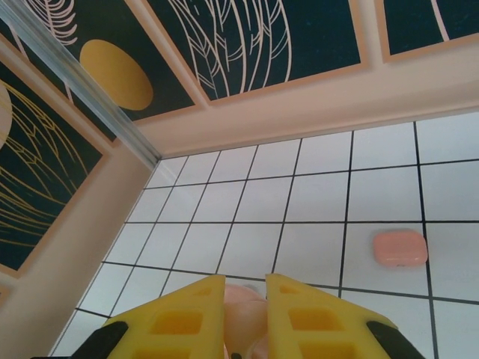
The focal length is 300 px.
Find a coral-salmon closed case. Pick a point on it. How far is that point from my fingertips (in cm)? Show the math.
Where the fingertips would meet: at (245, 291), depth ≈ 9.3 cm
Coral-salmon closed case: at (400, 248), depth ≈ 36.0 cm
Forward = object depth - fingertip depth = 36.0 - 9.3 = 26.7 cm
Right of the fingertips ≈ 19.6 cm
Down from the fingertips ≈ 4.7 cm
Distance = √(forward² + right² + down²) = √(26.7² + 19.6² + 4.7²) = 33.5 cm
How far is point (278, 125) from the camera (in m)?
0.64
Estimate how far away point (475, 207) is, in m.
0.37
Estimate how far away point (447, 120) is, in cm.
46.8
